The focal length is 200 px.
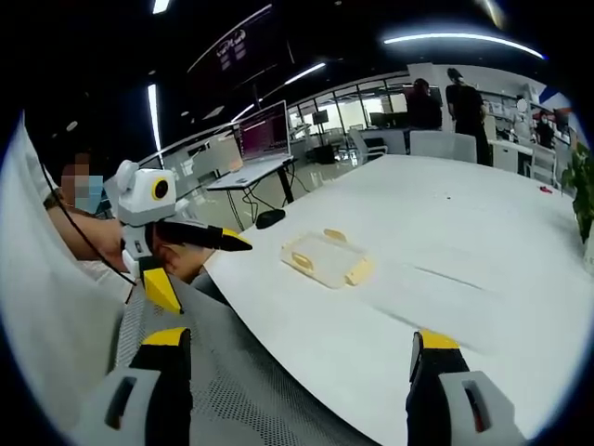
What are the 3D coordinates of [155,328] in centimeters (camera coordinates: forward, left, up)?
(16.4, 16.6, -10.7)

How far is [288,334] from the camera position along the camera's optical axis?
26.0 cm

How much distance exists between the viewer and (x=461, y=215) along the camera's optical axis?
1.189ft

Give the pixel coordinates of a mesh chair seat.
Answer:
[241, 381]

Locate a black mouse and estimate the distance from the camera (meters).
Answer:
(269, 218), 0.595 meters

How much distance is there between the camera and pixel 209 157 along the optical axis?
4604 millimetres

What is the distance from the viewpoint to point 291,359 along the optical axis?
22.3cm

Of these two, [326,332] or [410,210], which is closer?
[326,332]

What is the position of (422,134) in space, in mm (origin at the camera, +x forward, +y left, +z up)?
(886, -752, 618)

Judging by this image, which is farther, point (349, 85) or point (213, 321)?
point (349, 85)

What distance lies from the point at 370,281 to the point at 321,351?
5.63 inches

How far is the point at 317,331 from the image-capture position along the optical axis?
0.829 feet

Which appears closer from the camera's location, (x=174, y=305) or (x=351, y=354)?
(x=174, y=305)

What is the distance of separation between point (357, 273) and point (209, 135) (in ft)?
18.93

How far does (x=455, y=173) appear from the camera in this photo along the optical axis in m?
0.59

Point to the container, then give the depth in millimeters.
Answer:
(327, 259), 379 millimeters

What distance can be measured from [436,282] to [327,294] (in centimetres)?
18.5

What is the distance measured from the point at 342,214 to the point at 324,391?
1.462 ft

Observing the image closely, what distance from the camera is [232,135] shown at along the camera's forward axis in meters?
4.71

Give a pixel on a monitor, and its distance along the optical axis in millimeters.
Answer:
(264, 130), 768 millimeters

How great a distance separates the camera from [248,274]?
0.41 metres
